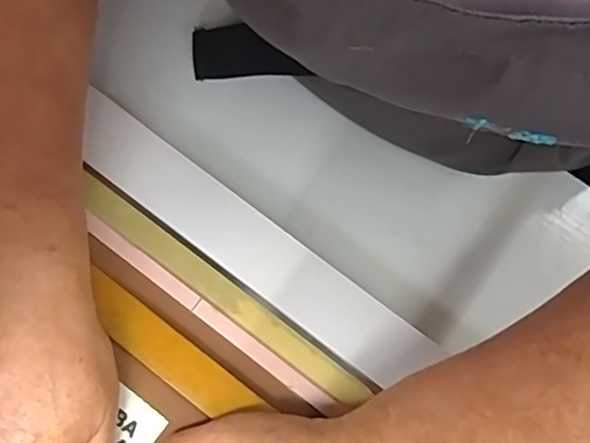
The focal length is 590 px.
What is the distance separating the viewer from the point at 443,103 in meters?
0.255

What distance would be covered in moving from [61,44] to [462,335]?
275 millimetres

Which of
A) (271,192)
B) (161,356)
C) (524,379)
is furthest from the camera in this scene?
(271,192)

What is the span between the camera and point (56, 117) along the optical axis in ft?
0.905

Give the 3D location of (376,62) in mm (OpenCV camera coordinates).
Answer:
(31, -62, 242)

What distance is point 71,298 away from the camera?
263 millimetres

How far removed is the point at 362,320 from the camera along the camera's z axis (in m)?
0.341

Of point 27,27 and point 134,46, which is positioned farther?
point 134,46

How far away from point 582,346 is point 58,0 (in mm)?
279

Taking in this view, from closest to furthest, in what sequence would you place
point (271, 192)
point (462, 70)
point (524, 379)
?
point (462, 70)
point (524, 379)
point (271, 192)

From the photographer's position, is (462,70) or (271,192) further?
(271,192)

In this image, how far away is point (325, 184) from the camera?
1.245ft

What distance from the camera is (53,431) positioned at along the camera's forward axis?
25.3cm

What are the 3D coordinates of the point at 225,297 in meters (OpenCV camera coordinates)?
(-0.040, 0.044, 0.332)

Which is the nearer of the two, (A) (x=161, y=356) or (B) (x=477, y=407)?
(B) (x=477, y=407)

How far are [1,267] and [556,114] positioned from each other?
0.233 metres

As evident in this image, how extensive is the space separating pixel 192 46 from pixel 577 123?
253 millimetres

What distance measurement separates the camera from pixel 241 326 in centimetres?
32.7

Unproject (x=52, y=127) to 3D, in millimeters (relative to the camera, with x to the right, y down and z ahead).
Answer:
(-116, -44, 273)

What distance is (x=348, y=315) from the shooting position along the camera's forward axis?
0.341m

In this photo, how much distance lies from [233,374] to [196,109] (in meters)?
0.176

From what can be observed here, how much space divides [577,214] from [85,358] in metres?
0.304

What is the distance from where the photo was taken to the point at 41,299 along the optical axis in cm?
25.3
